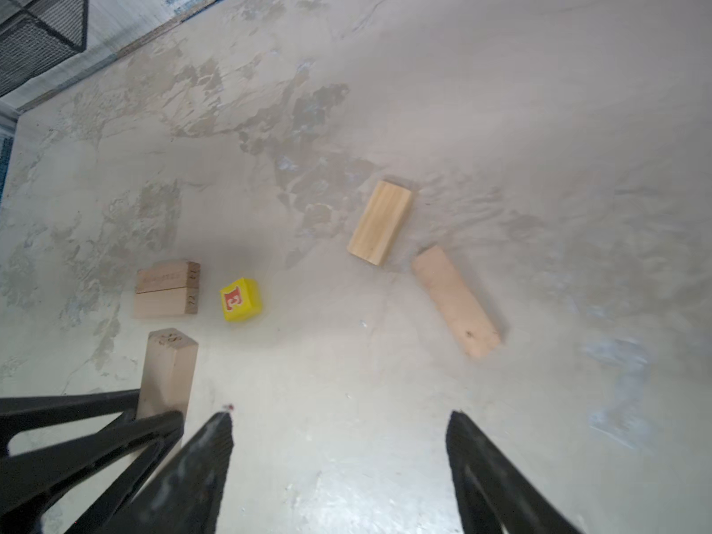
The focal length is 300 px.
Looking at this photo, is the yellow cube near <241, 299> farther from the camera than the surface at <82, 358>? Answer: no
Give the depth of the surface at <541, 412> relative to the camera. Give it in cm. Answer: 19.7 centimetres
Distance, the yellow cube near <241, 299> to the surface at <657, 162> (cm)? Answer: 31.0 centimetres
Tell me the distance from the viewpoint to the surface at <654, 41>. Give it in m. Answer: 0.213 metres
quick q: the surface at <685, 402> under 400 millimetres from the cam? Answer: yes
